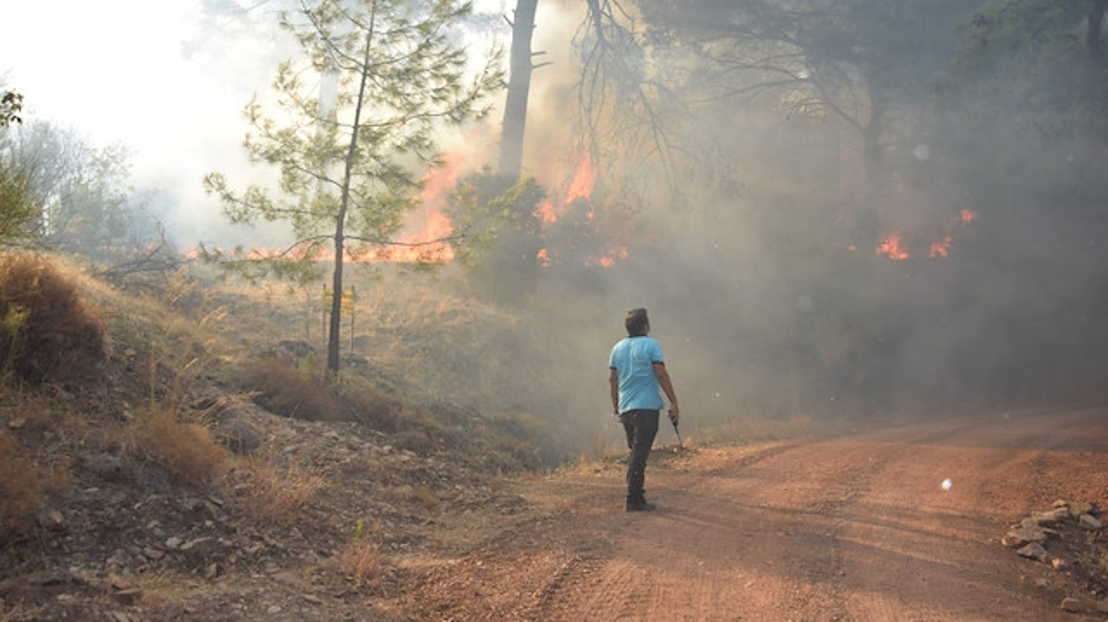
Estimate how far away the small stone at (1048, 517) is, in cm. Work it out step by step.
Edge pixels: (1031, 519), (1069, 511)
Physical size ≈ 36.2 cm
Size in the image = √((1069 − 1031)² + (519 − 511)²) = 39 px
Focal length ≈ 730 px
Depth = focal length × physical size / size in the image = 730 × 36.2 / 39 = 677.6 cm
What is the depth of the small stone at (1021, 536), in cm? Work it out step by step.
Edge pixels: (1002, 538), (1046, 536)
Physical size ≈ 36.8 cm
Size in the image = √((1046 − 1002)² + (538 − 536)²) = 44 px
Depth = focal length × physical size / size in the image = 730 × 36.8 / 44 = 610.5 cm
